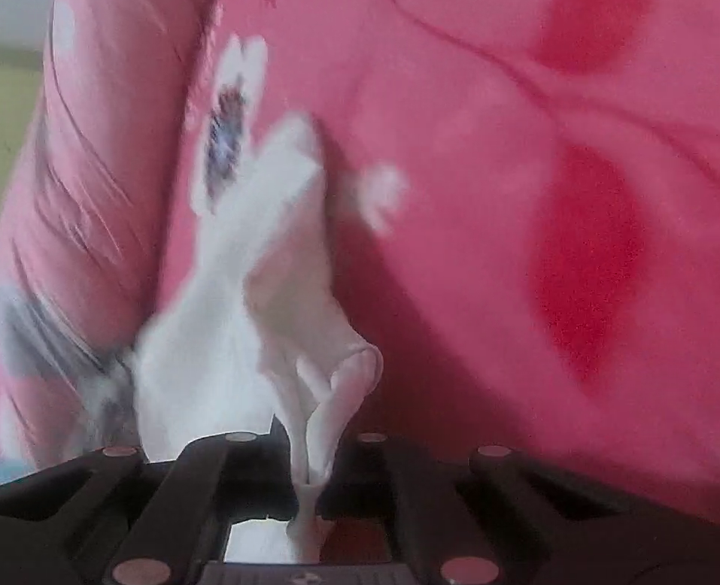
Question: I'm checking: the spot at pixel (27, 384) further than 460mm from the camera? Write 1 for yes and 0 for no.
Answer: 1

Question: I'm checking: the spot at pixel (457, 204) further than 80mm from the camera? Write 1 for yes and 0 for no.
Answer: 1

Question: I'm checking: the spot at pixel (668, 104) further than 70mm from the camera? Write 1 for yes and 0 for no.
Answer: 1

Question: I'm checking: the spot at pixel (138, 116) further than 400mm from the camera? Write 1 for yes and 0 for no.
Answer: 1

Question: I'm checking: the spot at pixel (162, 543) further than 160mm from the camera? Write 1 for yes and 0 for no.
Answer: 0

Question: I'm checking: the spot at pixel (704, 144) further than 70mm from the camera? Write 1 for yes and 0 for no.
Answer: 1

